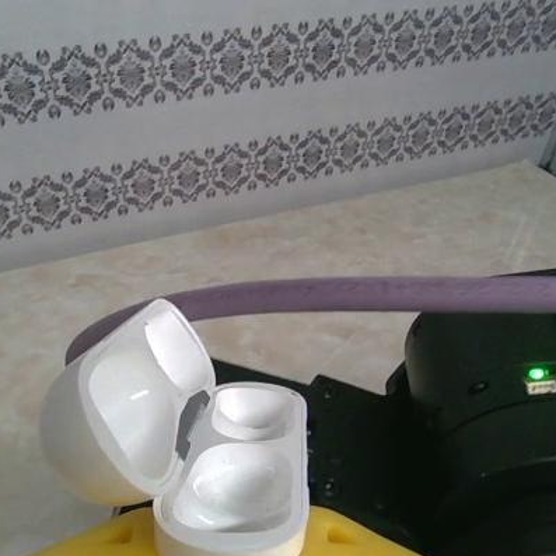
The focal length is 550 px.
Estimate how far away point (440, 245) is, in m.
0.717
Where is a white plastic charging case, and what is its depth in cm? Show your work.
Pixel: (140, 426)
Opposite edges: (73, 362), (304, 527)
Apparent span = √((304 − 73)² + (527 − 362)²) = 284 px
Real span ≈ 3.7 cm
Depth = focal length × real span / apparent span = 550 × 3.7 / 284 = 7.2 cm
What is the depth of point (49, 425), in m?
0.071
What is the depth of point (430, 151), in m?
0.829
